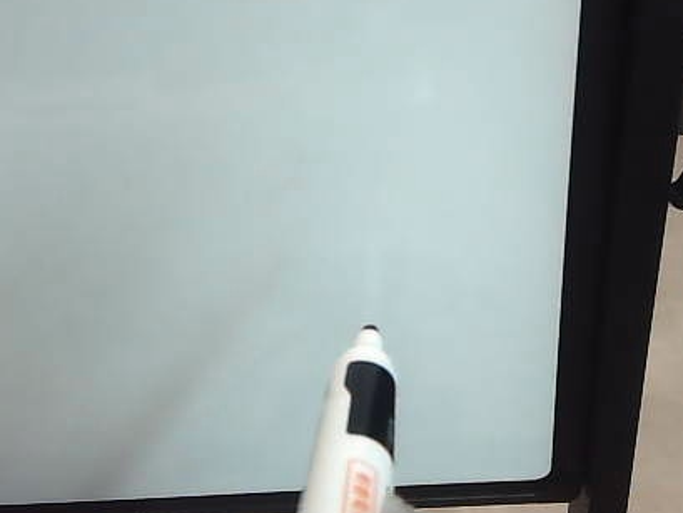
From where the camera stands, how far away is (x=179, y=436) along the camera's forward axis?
377 mm

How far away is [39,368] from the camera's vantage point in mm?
362

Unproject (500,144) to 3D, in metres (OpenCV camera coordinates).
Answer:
(0.062, -0.044, 0.293)

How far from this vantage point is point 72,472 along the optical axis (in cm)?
39.2

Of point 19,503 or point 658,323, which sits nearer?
point 19,503

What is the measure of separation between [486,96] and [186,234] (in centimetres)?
13.6

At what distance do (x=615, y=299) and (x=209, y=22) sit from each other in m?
0.194

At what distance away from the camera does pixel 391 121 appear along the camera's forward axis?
292 mm

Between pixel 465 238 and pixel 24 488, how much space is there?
0.261 metres

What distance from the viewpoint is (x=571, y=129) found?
28.8 cm

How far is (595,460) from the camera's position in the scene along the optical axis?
35.7 centimetres

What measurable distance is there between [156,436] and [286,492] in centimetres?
7.2

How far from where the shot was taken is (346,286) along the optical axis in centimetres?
33.1

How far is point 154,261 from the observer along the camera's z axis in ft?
1.084

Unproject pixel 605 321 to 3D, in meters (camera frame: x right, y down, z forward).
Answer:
(0.112, 0.028, 0.316)

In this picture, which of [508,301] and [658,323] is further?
[658,323]

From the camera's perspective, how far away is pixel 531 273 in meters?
0.321

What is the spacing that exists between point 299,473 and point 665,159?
23.0 centimetres

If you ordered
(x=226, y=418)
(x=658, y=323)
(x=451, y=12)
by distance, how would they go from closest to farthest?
(x=451, y=12), (x=226, y=418), (x=658, y=323)

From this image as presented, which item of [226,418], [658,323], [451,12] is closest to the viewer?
[451,12]

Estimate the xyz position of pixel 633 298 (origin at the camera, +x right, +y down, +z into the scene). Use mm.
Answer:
(122, 17, 309)

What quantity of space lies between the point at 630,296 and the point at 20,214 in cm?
25.4
